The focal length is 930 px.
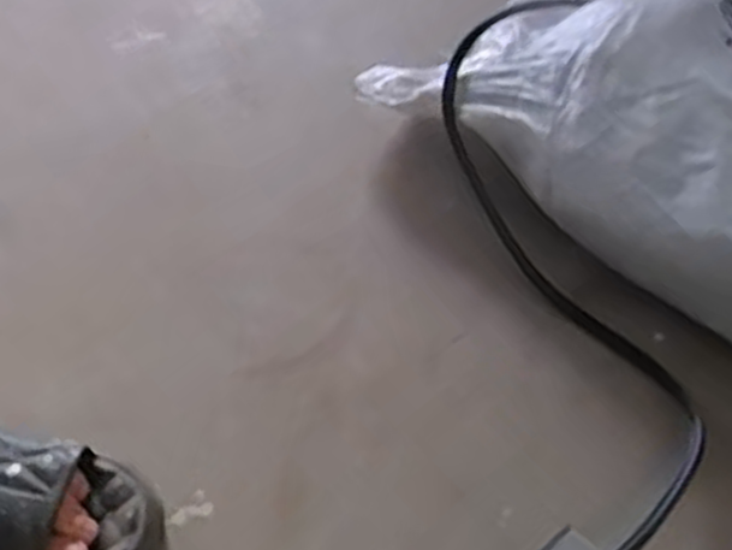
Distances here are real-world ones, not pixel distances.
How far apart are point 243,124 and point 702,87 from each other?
0.42m

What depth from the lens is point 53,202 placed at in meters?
0.84

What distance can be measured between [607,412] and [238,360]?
28.4 centimetres

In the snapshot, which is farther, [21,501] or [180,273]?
[180,273]

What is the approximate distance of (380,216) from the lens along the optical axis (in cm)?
77.7

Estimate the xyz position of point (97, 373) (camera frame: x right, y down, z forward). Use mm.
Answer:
(-203, 75, 727)

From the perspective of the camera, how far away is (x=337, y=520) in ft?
2.02

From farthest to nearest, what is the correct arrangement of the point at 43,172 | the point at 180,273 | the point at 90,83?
the point at 90,83 → the point at 43,172 → the point at 180,273

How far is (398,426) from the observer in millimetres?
661

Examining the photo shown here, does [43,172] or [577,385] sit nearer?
[577,385]

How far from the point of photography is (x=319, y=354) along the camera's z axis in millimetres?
719

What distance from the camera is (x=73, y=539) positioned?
580mm

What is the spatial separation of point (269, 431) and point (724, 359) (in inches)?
12.93

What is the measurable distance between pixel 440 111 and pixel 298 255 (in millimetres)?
170

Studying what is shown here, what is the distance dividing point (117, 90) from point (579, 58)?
0.48 meters

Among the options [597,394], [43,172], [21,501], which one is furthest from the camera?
[43,172]

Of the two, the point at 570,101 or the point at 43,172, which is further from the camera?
the point at 43,172

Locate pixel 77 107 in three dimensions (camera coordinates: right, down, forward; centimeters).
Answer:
(-28.1, -16.3, 94.6)

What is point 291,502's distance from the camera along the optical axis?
631 mm

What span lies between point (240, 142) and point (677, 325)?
0.42 metres

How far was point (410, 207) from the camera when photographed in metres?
0.78

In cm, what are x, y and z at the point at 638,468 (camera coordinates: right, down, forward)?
(17.9, 12.7, 59.4)

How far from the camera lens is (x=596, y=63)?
2.276 feet
